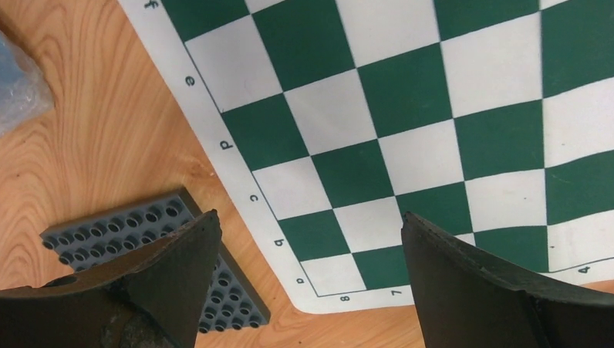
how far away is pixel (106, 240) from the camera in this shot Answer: That's 0.231 metres.
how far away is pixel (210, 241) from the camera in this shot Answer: That's 0.133 metres.
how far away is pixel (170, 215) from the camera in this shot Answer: That's 0.209 metres.
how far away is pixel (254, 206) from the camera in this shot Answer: That's 0.207 metres.
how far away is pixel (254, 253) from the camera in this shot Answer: That's 0.230 metres.
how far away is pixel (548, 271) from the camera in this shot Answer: That's 0.199 metres.
